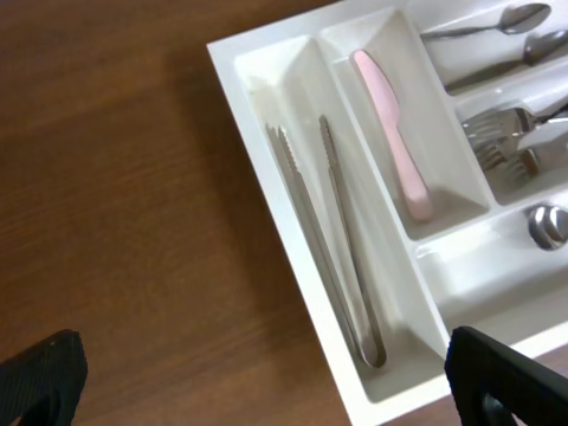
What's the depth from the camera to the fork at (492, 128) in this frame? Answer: About 36.7 cm.
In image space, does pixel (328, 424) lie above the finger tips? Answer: Nope.
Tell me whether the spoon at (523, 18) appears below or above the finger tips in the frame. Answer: Above.
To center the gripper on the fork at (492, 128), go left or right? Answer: Right.
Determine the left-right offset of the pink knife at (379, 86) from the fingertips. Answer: Right by 10.7 cm.
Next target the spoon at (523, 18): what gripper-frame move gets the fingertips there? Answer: Right by 25.6 cm / up by 8.1 cm / forward by 36.0 cm.
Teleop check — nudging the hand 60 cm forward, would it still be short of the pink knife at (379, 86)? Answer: Nope.
